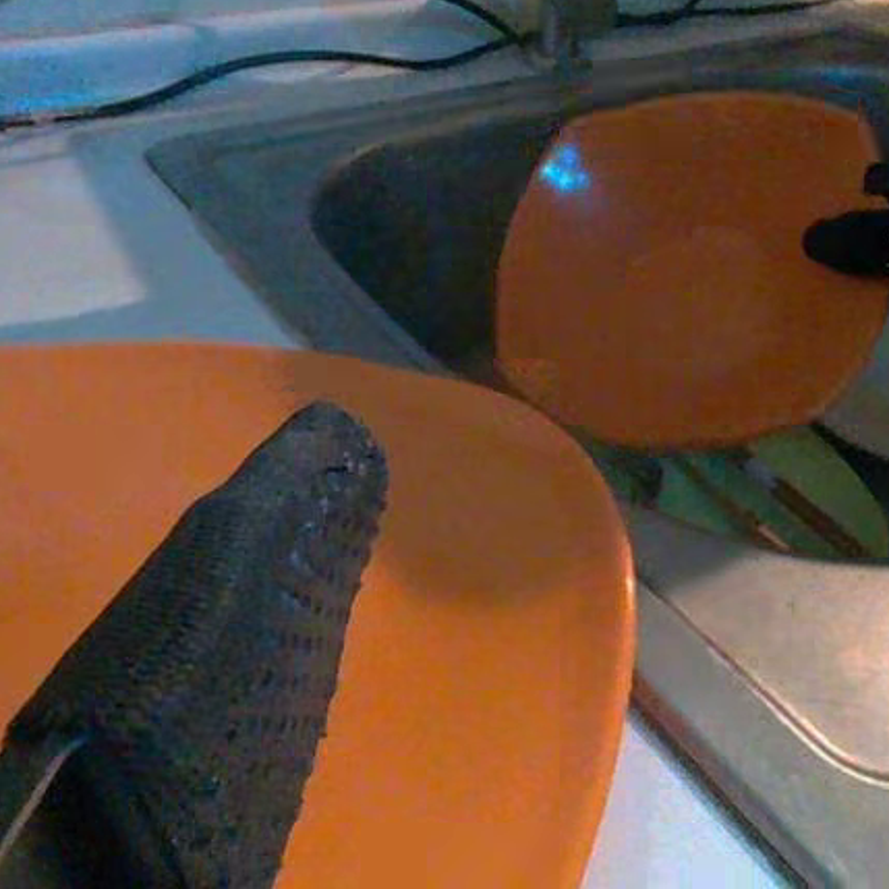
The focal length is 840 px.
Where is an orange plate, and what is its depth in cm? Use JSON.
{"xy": [668, 318], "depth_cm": 42.1}
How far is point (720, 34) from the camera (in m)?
0.610
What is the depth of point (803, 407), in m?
0.352
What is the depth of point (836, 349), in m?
0.357
